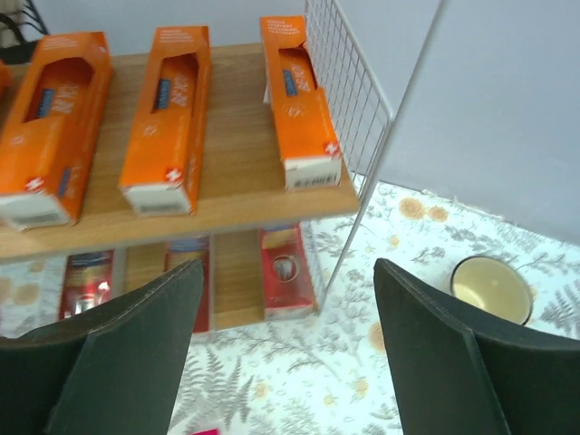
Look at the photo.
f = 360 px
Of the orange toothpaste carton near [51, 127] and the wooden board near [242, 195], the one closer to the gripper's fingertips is the wooden board.
